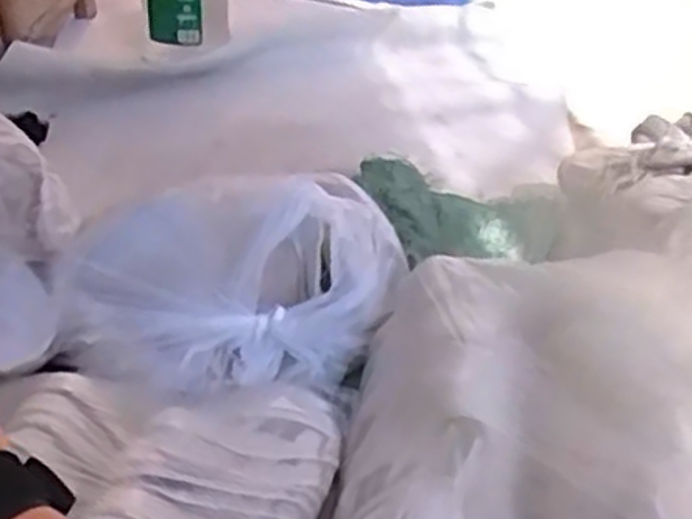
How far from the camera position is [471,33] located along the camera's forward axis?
186.1 centimetres

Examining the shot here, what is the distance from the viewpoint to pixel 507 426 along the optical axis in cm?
79.8

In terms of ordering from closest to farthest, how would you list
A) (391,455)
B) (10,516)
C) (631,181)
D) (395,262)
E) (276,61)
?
(10,516) < (391,455) < (395,262) < (631,181) < (276,61)

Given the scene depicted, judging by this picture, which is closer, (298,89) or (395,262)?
(395,262)

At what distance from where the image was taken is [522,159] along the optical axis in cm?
160.8

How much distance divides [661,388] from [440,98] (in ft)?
3.10

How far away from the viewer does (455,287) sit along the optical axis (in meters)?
0.92

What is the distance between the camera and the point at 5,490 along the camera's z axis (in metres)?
0.27

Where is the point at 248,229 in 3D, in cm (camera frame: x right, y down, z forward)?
(-9.1, -2.8, 87.6)

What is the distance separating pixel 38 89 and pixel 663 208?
107.3 centimetres

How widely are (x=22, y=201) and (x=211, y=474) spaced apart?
0.36 metres

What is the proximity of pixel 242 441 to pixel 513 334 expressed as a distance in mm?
260

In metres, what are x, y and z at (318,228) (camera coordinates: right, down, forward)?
(-0.027, -0.031, 0.911)

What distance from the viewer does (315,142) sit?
1521 mm

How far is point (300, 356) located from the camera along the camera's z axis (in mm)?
941

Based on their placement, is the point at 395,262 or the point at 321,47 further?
the point at 321,47

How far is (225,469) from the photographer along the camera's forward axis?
77.6 centimetres

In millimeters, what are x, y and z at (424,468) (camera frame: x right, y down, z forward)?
(61, 168, 808)

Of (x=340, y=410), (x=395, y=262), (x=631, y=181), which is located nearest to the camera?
(x=340, y=410)

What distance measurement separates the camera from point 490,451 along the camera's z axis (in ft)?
2.62

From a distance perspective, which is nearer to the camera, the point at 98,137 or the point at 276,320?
the point at 276,320

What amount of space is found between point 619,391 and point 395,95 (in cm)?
95.1

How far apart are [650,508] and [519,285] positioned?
0.813 feet
